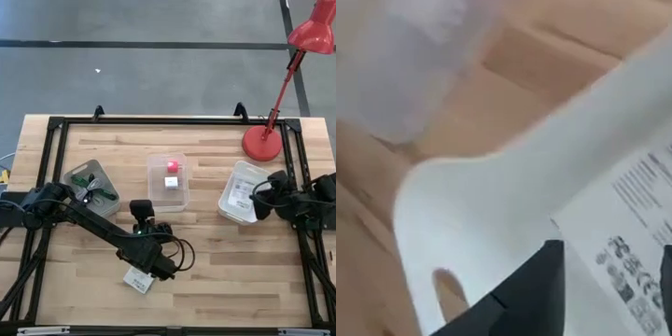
point 475,61 distance from lens (cm) ... 33
point 503,96 distance from lens (cm) ... 30
point 500,203 distance from lens (cm) ... 22
point 383,223 distance from lens (cm) ... 31
point 475,207 distance from lens (cm) ... 21
point 475,10 distance from lens (cm) ... 32
distance camera to point 512,103 (cm) ... 29
d(point 512,103, point 475,207) (cm) ... 11
